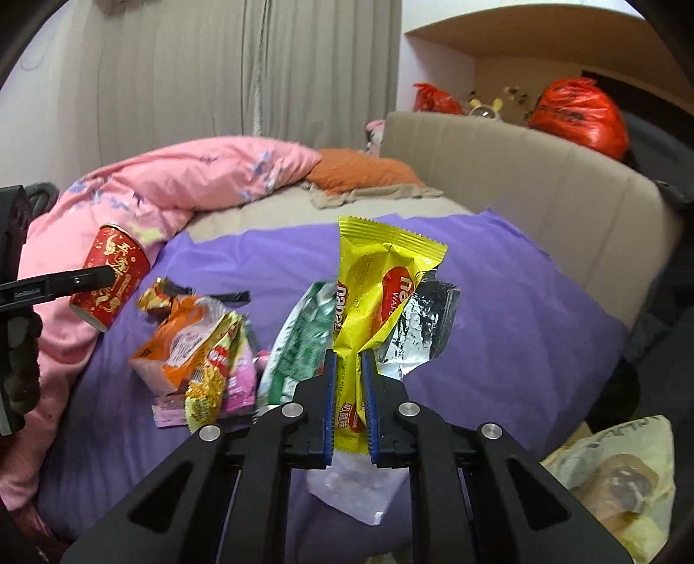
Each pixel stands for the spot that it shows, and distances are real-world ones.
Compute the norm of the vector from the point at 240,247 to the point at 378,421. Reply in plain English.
That's roughly 53cm.
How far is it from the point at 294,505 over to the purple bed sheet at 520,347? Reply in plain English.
34cm or so.
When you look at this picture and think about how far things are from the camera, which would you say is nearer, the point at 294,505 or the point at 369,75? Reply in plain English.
I'd say the point at 294,505.
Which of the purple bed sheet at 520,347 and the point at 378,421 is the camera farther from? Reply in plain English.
The purple bed sheet at 520,347 is the farther one.
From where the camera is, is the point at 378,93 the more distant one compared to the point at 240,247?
yes
